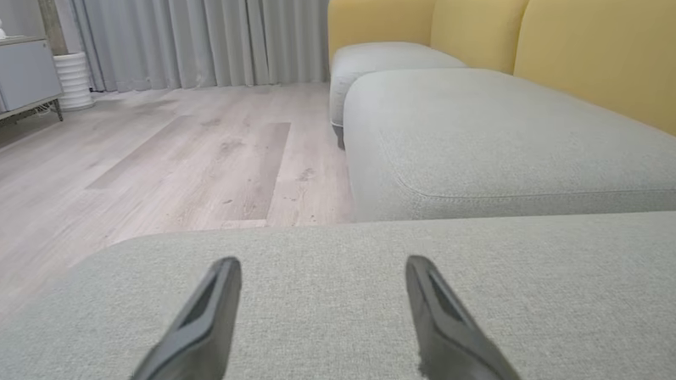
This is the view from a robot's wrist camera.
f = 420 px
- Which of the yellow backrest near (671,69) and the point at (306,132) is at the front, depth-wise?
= yellow backrest near (671,69)
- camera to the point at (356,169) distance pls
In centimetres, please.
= 102.5
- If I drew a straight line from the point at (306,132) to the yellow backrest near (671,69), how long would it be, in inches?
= 61.8
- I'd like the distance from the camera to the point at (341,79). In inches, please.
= 71.1
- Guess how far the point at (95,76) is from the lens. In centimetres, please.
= 354.4
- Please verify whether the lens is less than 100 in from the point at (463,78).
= Yep.
